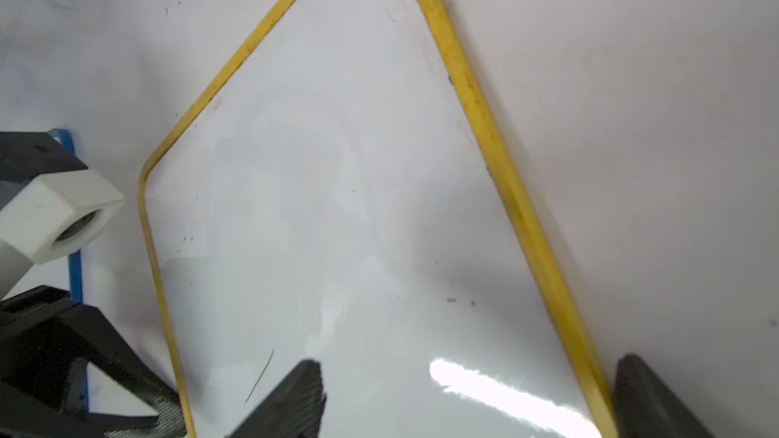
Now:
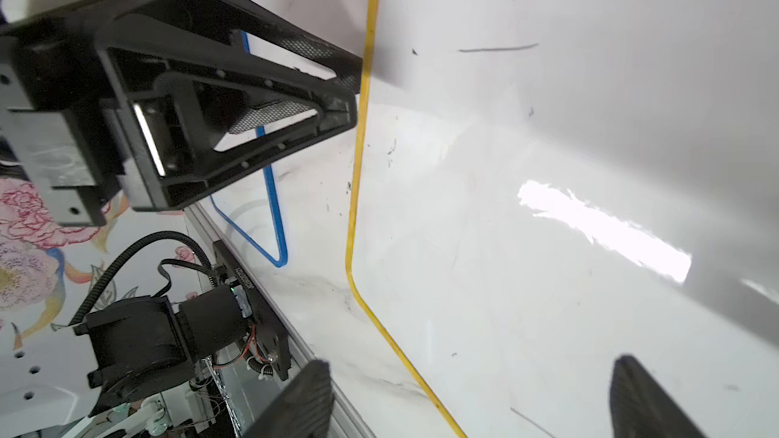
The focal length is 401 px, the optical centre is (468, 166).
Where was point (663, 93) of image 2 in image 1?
[402, 403]
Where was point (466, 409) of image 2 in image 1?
out of view
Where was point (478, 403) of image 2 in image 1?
out of view
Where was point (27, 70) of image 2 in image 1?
moved
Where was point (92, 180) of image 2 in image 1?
moved
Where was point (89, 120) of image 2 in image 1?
moved
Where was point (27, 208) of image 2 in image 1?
out of view
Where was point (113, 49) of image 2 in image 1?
moved
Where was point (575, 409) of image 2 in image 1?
out of view
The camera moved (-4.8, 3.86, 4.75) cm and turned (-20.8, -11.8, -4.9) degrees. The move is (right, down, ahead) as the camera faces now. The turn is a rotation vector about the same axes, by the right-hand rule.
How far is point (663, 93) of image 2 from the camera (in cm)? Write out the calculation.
Match in image 1: (402, 403)
Lens distortion: small, but non-square pixels can throw off triangulation
Depth ≈ 10.6 cm
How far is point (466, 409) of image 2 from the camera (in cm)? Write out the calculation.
Match in image 1: out of view, so can't triangulate
Depth ≈ 20.7 cm
